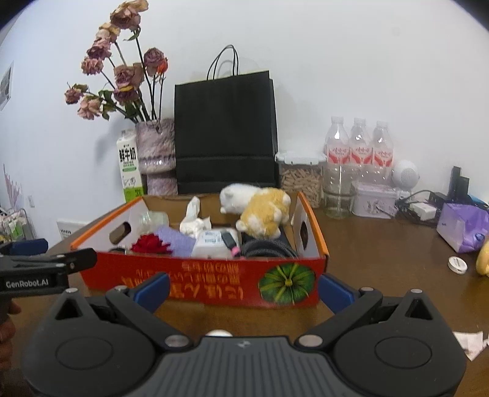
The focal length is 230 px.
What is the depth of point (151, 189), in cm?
62.3
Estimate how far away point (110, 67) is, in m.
0.599
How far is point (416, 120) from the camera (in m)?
0.460
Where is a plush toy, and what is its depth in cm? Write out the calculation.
Pixel: (235, 196)
Opposite edges: (239, 214), (240, 183)
Apparent size = sqrt((240 - 239)^2 + (214 - 183)^2) = 31 px
True size ≈ 5.1 cm
Depth = focal length * true size / apparent size = 230 * 5.1 / 31 = 37.8 cm
